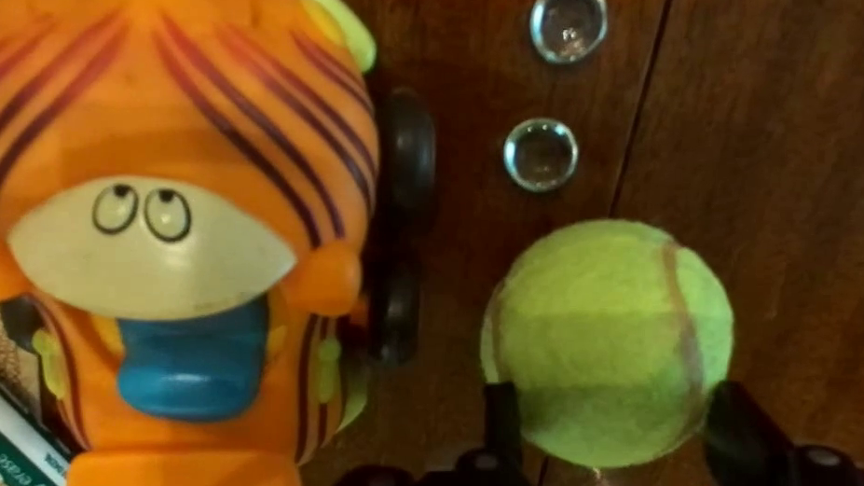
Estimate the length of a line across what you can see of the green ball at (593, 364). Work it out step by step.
Physical size ≈ 5.7 cm
Edges: (547, 452), (663, 231)
Size in the image = √((663 - 547)² + (452 - 231)²) = 250 px
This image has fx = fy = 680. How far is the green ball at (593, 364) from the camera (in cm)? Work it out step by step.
Distance = focal length · physical size / size in the image = 680 · 5.7 / 250 = 15.5 cm
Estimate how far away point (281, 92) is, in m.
0.118
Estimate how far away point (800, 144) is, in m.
0.190
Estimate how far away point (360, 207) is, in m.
0.131
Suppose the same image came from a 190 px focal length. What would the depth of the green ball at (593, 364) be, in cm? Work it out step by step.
Distance = focal length · physical size / size in the image = 190 · 5.7 / 250 = 4.3 cm
